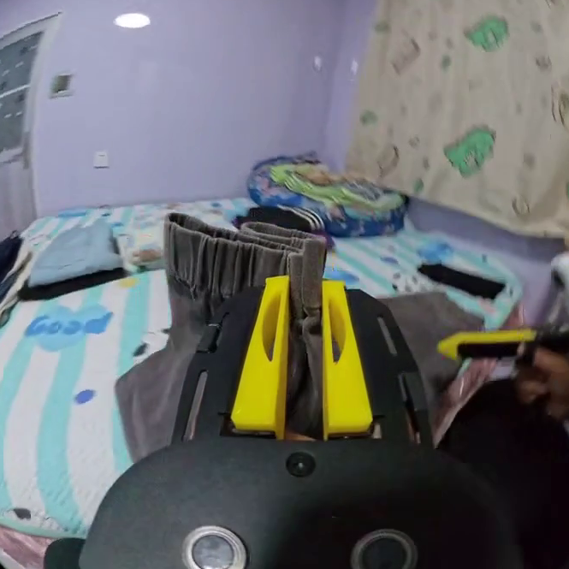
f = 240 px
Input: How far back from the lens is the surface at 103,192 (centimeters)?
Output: 161.6 cm from the camera.
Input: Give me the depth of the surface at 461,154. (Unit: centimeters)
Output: Roughly 98.8 cm from the viewpoint.
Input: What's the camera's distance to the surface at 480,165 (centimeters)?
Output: Depth: 91.9 cm.
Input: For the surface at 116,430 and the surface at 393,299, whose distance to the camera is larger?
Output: The surface at 393,299 is the farther one.
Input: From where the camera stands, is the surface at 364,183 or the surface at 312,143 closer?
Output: Going with the surface at 364,183.
